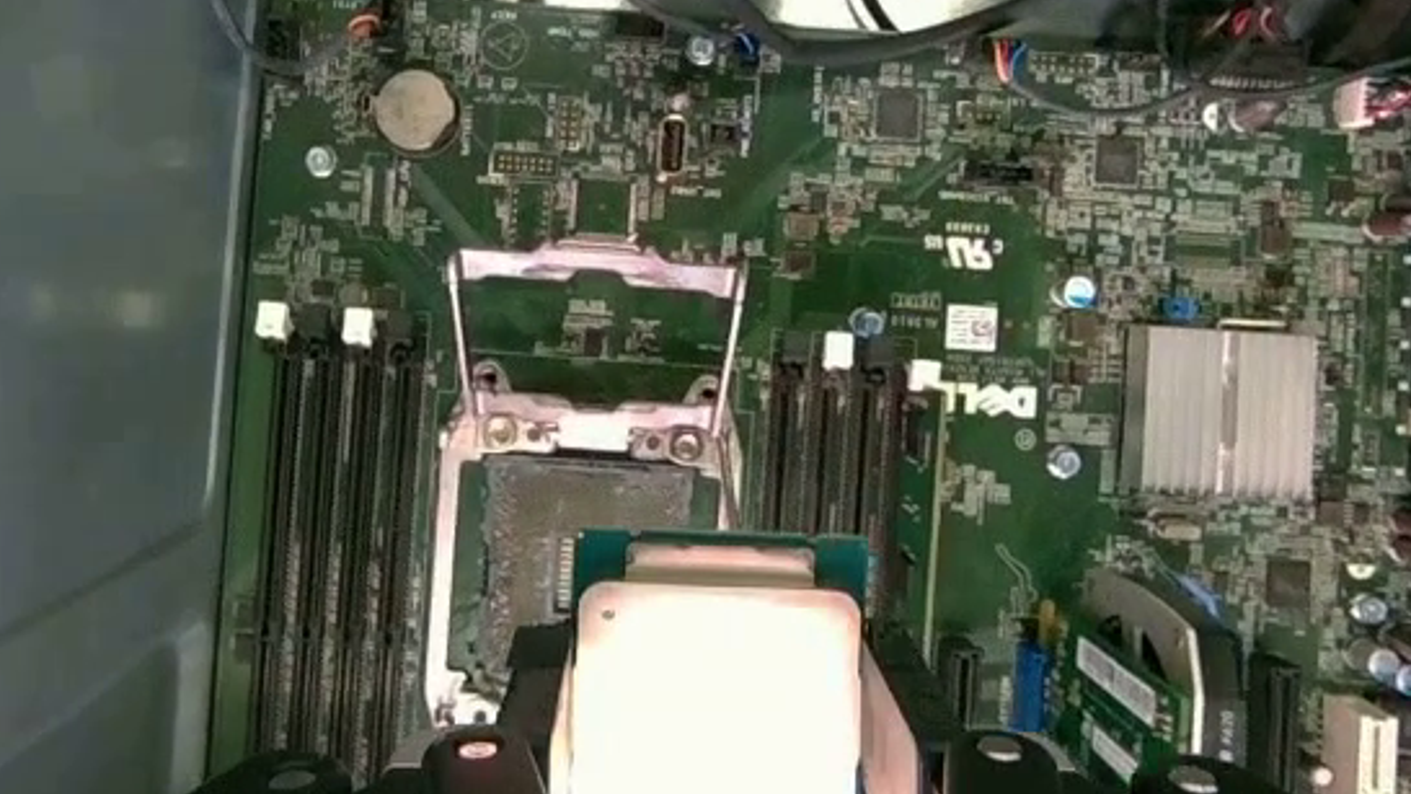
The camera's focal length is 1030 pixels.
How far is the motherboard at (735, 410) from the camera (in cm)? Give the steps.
Real size ≈ 30.1 cm
Edges: (239, 378), (1407, 454)
Apparent size = √((1407 − 239)² + (454 − 378)²) = 1170 px
Depth = focal length × real size / apparent size = 1030 × 30.1 / 1170 = 26.5 cm
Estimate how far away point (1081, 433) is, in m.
0.263
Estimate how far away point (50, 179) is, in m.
0.168
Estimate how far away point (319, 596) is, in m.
0.254
